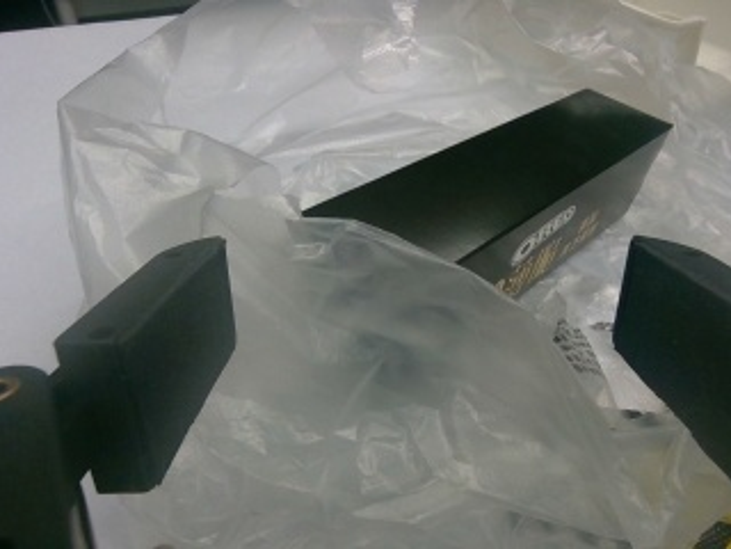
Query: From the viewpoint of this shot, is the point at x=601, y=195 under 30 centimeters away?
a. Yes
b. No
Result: a.
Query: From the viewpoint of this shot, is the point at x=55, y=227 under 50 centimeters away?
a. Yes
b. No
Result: a.
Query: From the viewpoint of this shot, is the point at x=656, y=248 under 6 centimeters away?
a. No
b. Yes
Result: a.
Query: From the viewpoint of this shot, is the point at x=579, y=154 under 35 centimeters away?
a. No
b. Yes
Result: b.
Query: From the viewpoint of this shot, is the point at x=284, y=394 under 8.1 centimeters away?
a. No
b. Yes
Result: a.
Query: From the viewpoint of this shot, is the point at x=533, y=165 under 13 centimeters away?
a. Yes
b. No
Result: b.
